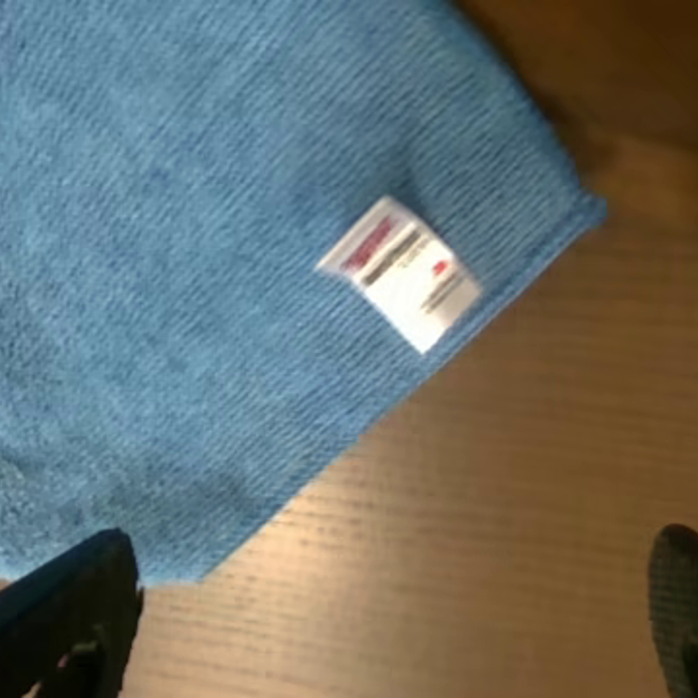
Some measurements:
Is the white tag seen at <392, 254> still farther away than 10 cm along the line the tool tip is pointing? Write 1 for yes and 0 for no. 0
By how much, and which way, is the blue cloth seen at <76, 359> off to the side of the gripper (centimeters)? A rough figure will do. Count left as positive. +8
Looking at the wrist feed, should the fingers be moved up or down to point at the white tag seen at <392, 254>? up
